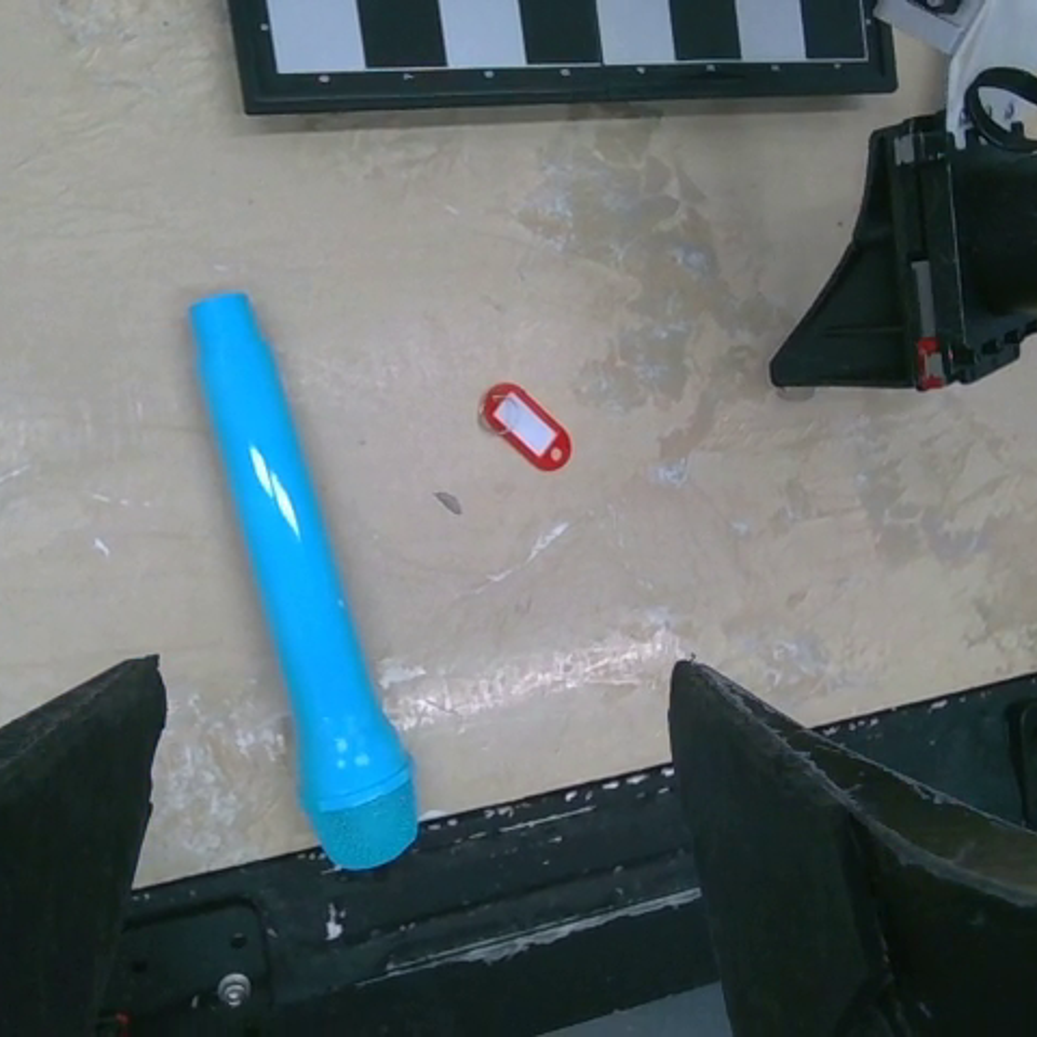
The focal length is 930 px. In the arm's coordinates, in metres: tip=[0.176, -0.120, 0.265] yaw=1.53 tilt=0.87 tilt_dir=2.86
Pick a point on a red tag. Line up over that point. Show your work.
Red tag: at (517, 420)
Spot straight below the gripper: (280, 584)
Error right in the picture ≈ 0.108 m
Error up in the picture ≈ 0.072 m
Picture right, in the arm's axes = (cos(yaw), sin(yaw)) = (cos(1.53), sin(1.53)) = (0.041, 0.999)
Picture up, in the arm's axes = (-sin(yaw), cos(yaw)) = (-0.999, 0.041)
Move = error right * picture right + error up * picture up = 0.108 * (0.041, 0.999) + 0.072 * (-0.999, 0.041) = (-0.067, 0.111) m
Goal = tip + move = (0.176, -0.120) + (-0.067, 0.111) = (0.109, -0.009) m
Distance to move = sqrt((-0.067)^2 + 0.111^2) = 0.130 m
Already lined up (within 0.02 m)? 0.130 >= 0.02, so no
